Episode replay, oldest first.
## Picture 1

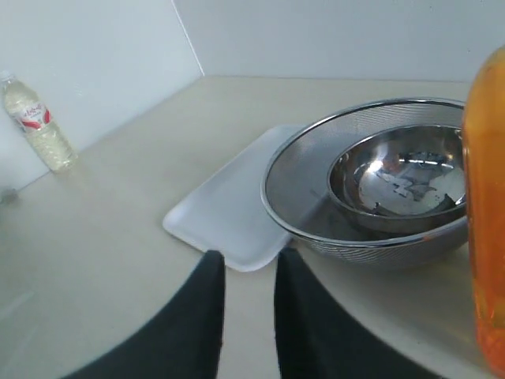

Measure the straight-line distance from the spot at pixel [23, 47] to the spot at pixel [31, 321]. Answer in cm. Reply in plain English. It comes to 55.3cm.
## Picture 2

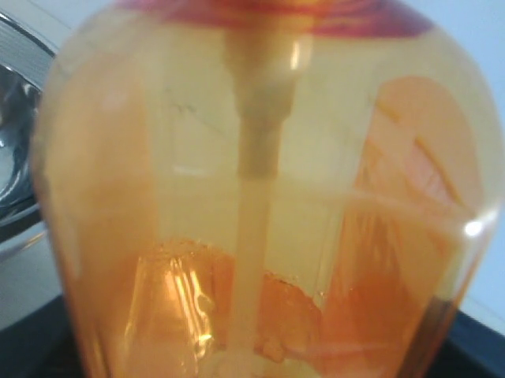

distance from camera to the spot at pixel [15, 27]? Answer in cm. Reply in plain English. The spot at pixel [15, 27] sits about 25.0cm away.
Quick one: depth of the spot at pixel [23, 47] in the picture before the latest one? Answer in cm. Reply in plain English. Somewhere near 76.7cm.
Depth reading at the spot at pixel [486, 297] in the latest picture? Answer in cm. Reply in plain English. Depth: 49.5cm.
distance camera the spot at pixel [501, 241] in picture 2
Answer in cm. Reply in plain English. It's 45.6cm away.
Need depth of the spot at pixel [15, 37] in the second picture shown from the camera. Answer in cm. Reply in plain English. Approximately 24.7cm.
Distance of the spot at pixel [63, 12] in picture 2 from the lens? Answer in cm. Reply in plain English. The camera is 43.0cm from the spot at pixel [63, 12] in picture 2.
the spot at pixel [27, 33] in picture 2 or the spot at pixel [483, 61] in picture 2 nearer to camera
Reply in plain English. Pretty sure it's the spot at pixel [27, 33] in picture 2.
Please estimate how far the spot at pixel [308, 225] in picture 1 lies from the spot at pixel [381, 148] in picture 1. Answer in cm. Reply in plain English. 11.0cm
